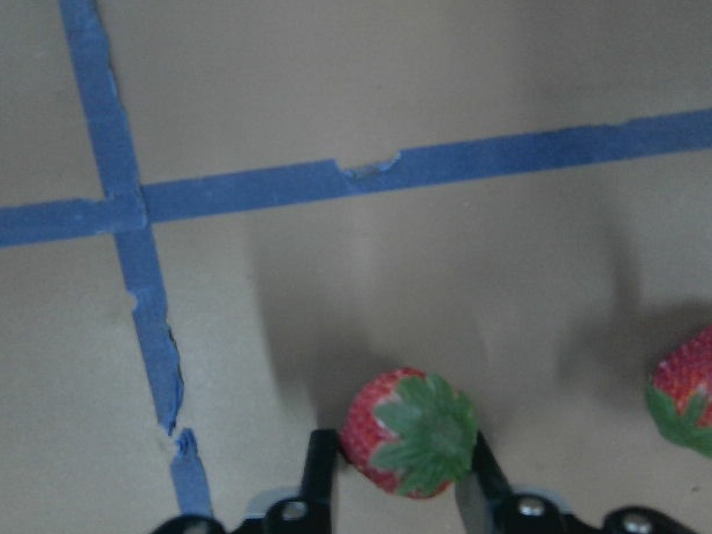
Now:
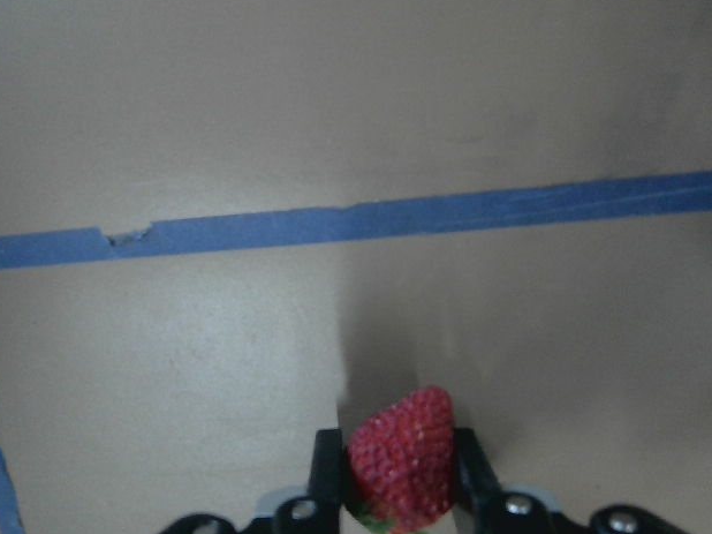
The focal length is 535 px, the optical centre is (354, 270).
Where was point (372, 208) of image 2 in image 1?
[647, 123]
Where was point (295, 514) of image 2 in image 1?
on the gripper
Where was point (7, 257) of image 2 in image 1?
[217, 201]
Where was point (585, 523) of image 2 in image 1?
on the gripper
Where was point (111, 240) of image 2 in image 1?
[349, 174]
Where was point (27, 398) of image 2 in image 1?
[232, 368]
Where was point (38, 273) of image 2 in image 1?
[257, 218]
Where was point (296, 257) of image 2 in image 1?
[562, 182]
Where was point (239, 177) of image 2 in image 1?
[507, 93]
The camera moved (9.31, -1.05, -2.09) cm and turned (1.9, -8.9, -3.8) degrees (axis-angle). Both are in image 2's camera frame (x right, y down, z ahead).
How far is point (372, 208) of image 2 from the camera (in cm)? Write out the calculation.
Match in image 1: (647, 123)
Lens distortion: small
Without the rotation = (647, 123) rotated by (-1.9, 8.9, 3.8) degrees = (773, 152)
Disparity in x = 773 - 372 = 401 px
Pixels from centre = 773 - 354 = 419 px
Depth = (focal length * move right - pixels from centre * move ahead) / disparity = (535 * 9.31 - 419 * (-2.09)) / 401 = (4980.85 - (-875.71)) / 401 = 5856.56 / 401 = 14.6 cm
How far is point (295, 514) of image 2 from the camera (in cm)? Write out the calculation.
Match in image 1: it moves with the camera, so can't triangulate
Depth by eye ≈ 11.1 cm
